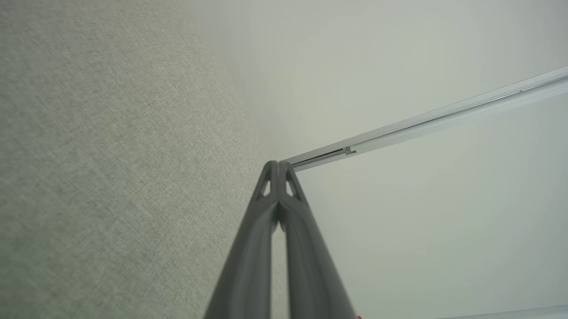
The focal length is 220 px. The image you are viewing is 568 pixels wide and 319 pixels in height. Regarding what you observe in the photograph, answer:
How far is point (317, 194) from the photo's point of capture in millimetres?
818

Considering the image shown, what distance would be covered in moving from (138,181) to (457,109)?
758 mm

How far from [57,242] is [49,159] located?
0.04m

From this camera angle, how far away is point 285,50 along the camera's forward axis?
0.61 metres

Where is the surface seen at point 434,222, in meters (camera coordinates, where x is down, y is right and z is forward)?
(0.220, 0.484, 0.680)

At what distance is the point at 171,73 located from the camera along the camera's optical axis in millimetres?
223

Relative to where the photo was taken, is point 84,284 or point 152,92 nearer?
point 84,284

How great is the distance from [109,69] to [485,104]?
0.81m

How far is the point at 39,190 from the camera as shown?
4.17 inches

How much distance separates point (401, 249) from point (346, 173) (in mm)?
323

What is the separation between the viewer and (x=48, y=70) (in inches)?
4.94

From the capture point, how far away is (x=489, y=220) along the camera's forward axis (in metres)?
0.62

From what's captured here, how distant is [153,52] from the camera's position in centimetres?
21.0

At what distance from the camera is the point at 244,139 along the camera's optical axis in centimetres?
31.4

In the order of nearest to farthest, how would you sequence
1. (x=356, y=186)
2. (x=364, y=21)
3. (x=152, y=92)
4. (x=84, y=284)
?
(x=84, y=284), (x=152, y=92), (x=364, y=21), (x=356, y=186)

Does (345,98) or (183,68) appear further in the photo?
(345,98)

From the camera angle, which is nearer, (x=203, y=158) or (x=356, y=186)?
(x=203, y=158)

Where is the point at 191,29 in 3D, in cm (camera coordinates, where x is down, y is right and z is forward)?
(-17.3, -12.5, 29.8)

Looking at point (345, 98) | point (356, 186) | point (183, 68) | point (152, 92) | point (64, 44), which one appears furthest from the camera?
point (356, 186)

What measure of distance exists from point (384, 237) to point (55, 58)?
0.88 metres

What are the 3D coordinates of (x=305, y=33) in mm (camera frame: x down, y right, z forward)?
(-328, 64, 585)

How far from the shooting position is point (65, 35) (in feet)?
0.46

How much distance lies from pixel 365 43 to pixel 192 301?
64.7 centimetres
